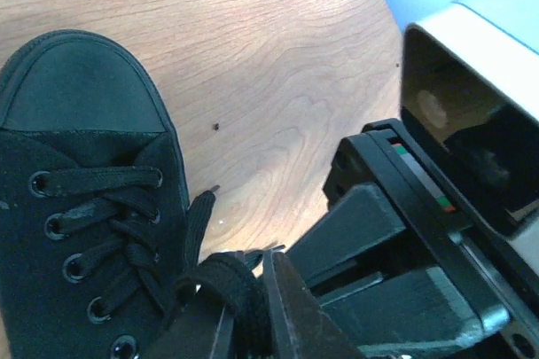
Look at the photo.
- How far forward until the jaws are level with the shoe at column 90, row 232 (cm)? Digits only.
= 3.0
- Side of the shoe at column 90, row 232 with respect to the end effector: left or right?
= left
